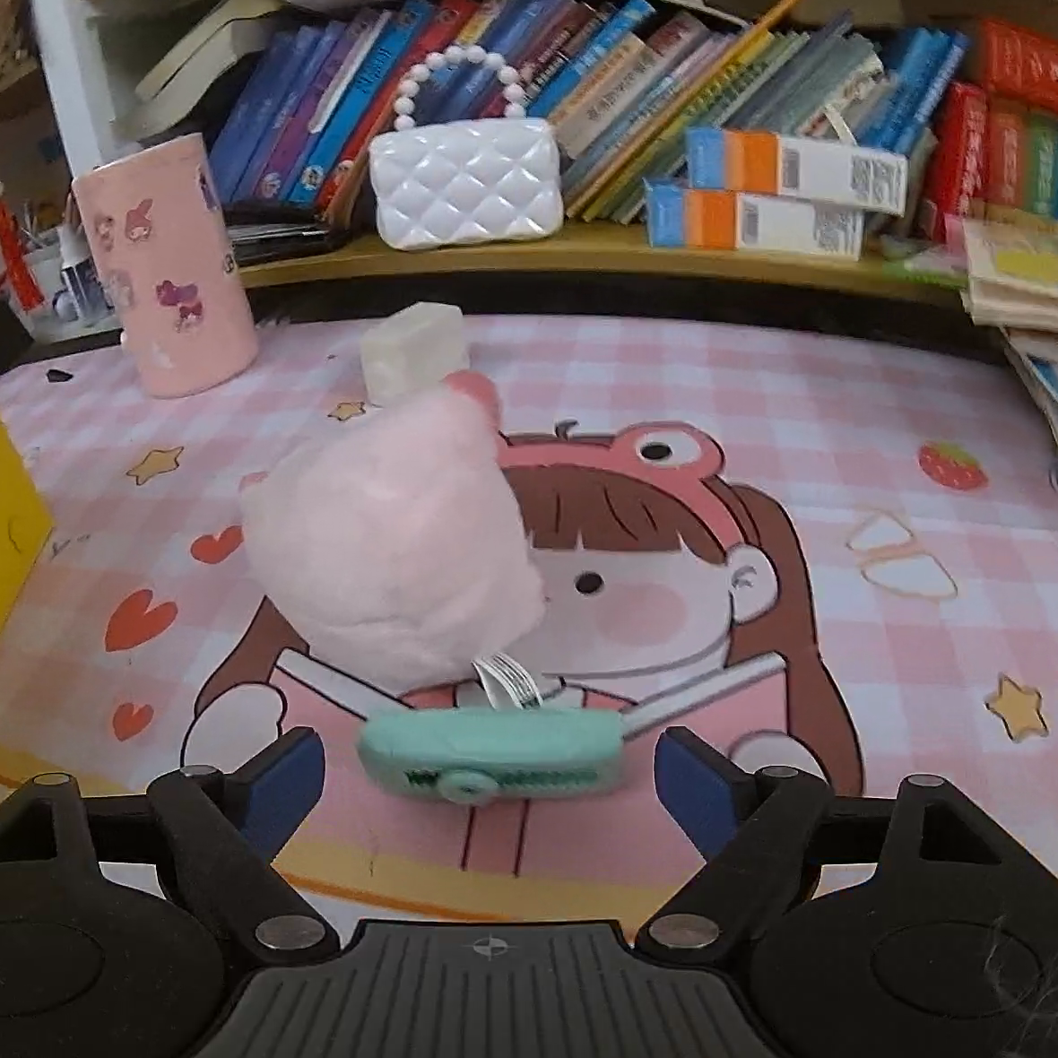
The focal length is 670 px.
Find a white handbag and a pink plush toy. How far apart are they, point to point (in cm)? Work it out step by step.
White handbag: pixel (466, 182), depth: about 37.5 cm
Pink plush toy: pixel (386, 542), depth: about 15.6 cm
Offset in the image plane: about 24.5 cm
Depth offset = 37.5 - 15.6 = 21.9 cm
Total distance = sqrt(offset in the image plane^2 + depth offset^2) = sqrt(24.5^2 + 21.9^2) = 32.9 cm
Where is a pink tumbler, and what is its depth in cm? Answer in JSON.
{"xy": [152, 219], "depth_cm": 30.7}
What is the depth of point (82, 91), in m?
0.334
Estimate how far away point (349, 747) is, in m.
0.187
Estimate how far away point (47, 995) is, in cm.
4.1
